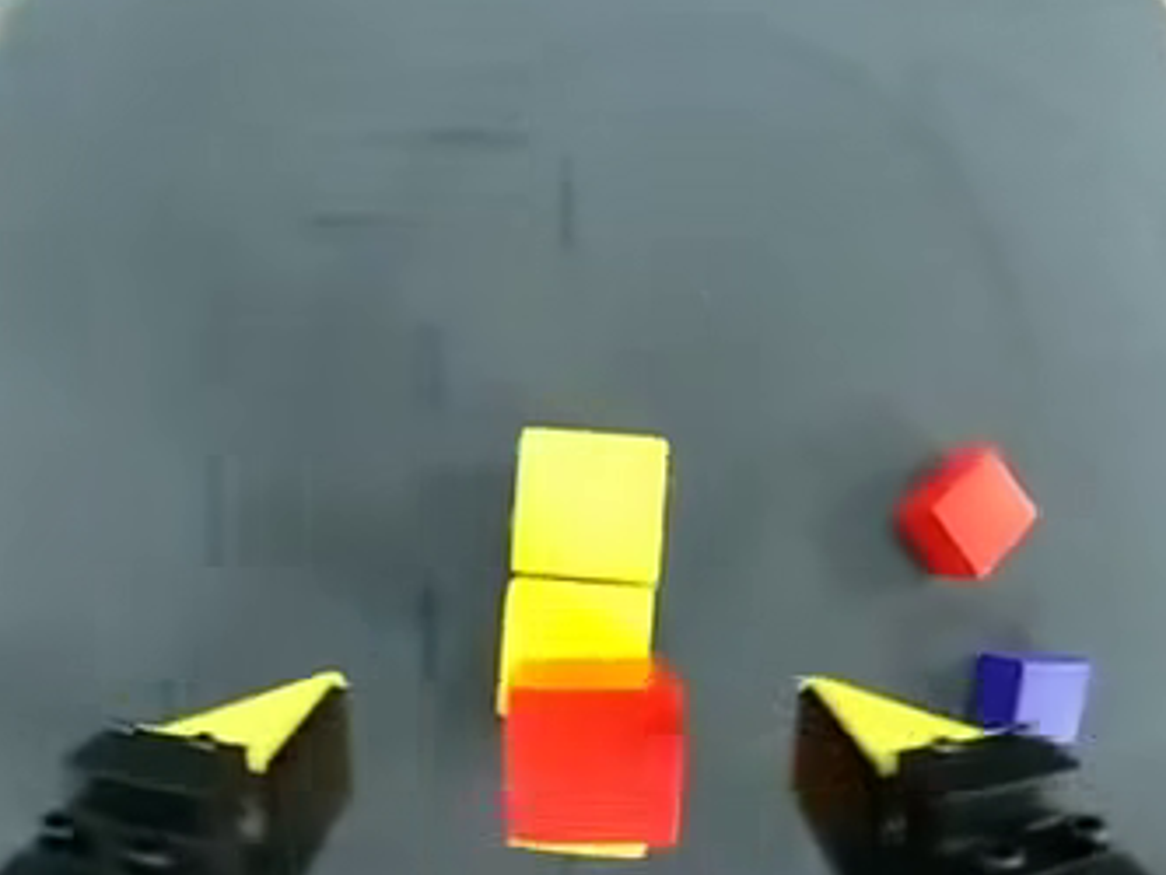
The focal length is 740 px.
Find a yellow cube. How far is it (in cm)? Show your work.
Location: (593, 488)
Endpoints: (517, 500), (664, 512)
Size in the image = sqrt((664 - 517)^2 + (512 - 500)^2) = 147 px
Actual size ≈ 3.0 cm
Distance = focal length * actual size / size in the image = 740 * 3.0 / 147 = 15.1 cm
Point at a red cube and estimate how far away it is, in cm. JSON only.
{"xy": [968, 512], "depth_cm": 20.4}
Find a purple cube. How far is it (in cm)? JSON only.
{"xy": [1020, 694], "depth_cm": 19.3}
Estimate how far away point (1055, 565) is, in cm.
22.9
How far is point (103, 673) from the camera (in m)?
0.23
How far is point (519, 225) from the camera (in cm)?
25.6
